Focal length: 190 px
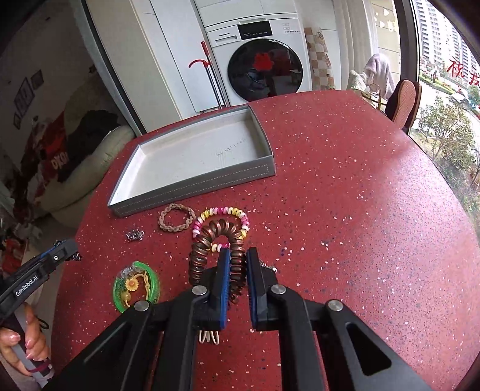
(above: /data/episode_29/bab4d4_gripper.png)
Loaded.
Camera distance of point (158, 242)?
Its depth is about 24.0 cm.

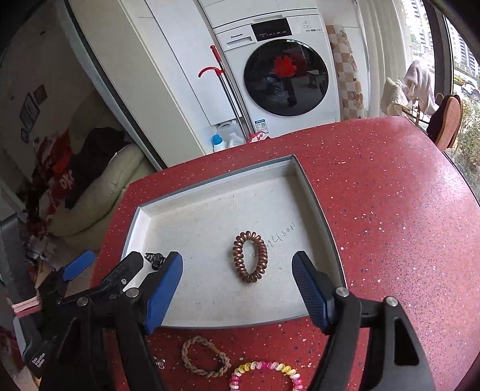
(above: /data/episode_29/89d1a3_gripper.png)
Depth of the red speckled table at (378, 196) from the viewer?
Looks like 20.8 cm.

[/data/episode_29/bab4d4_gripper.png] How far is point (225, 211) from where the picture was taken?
Depth: 24.0 cm.

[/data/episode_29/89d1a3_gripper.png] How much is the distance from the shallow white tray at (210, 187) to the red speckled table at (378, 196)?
Around 25.6 cm, point to point.

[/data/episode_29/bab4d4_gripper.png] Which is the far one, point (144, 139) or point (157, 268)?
Point (144, 139) is the more distant one.

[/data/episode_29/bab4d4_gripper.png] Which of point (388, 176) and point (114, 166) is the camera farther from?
It would be point (114, 166).

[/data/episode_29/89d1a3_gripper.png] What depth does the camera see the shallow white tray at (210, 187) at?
Close to 30.0 cm.

